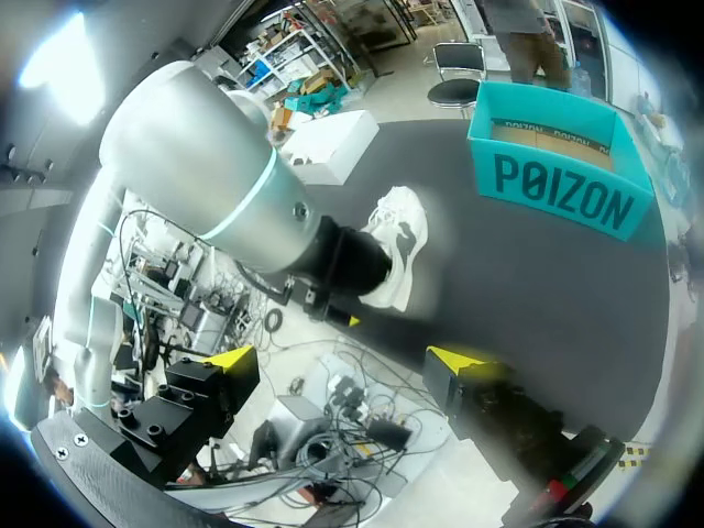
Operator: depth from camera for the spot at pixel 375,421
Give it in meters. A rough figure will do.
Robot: 0.92
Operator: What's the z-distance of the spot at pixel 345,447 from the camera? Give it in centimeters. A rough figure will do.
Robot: 89
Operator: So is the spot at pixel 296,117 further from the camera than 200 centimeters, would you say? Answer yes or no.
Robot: yes
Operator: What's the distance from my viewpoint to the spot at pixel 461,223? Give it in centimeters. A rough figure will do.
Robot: 44
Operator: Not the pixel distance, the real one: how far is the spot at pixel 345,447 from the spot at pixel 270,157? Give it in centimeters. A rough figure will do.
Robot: 122
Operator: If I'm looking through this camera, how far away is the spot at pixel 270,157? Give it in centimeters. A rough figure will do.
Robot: 15
